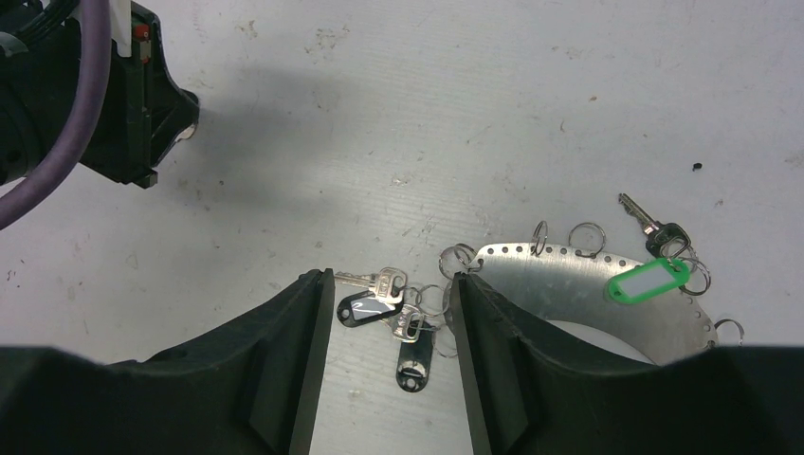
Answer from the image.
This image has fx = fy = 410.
Quick one: is the tiny metal key at column 663, row 232 leftward of the tool tip? Answer yes or no. no
How deep is the tiny metal key at column 663, row 232 relative to the fingertips, in the gripper's pointing direction, in mm? Roughly is fine. Don't use digits. eighty-six millimetres
Fingertips to the green tag at column 646, row 282, what's the distance, in mm? Roughly is fine. Don't use digits. one hundred ninety-two millimetres
Straight-line distance, gripper fingertips to the silver key at column 377, row 282, in mm? Roughly is fine. Don't use digits. one hundred forty-four millimetres
